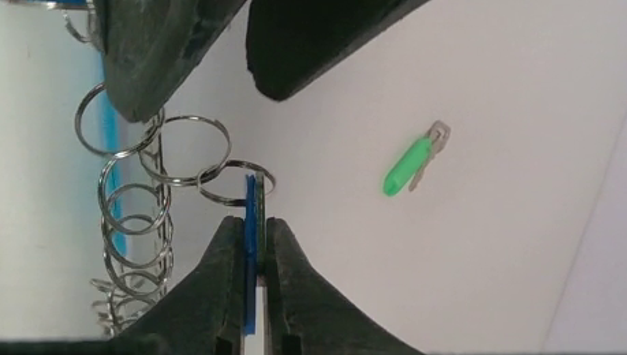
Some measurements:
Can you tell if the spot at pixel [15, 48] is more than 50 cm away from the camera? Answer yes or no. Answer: no
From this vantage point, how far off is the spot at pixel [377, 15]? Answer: roughly 10.0 cm
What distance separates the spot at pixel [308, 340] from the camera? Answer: roughly 7.6 cm
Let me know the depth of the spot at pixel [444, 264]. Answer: roughly 50.1 cm
